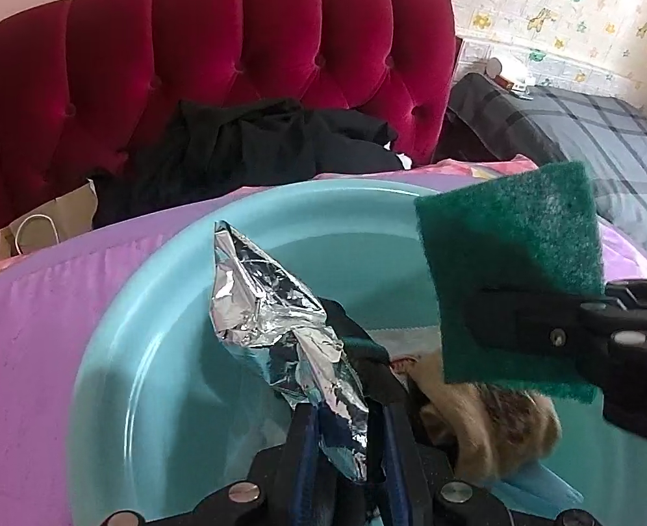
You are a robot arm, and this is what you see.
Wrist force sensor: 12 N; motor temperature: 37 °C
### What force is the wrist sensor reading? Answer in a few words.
12 N

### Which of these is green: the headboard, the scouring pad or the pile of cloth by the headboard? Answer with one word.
Pad

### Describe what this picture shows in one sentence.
A gripper holds a crumpled piece of shiny silver material over a light blue-green basin with other items in it, while another gripper at the right holds a green scouring pad, with a red tufted headboard behind.

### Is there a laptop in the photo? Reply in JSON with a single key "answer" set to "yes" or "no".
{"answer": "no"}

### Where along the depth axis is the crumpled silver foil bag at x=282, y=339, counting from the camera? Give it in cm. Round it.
12 centimeters

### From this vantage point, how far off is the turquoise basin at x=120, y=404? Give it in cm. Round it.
14 centimeters

